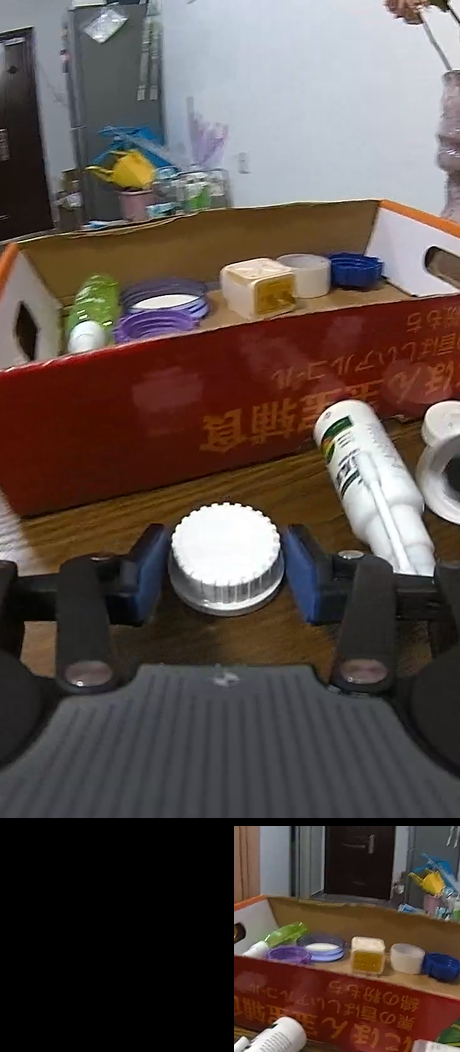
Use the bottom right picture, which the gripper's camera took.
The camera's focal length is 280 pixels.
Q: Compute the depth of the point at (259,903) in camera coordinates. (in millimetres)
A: Roughly 390 mm
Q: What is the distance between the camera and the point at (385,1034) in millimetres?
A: Roughly 175 mm
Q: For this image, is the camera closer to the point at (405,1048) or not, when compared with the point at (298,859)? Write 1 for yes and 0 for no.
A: 1
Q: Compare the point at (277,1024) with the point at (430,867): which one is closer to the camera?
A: The point at (277,1024)
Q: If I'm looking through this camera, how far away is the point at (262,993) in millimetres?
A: Roughly 191 mm
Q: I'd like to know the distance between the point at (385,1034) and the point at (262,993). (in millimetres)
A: Roughly 92 mm
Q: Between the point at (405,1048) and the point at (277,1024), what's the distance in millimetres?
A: Roughly 91 mm
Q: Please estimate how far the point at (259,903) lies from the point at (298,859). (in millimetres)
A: Roughly 3507 mm
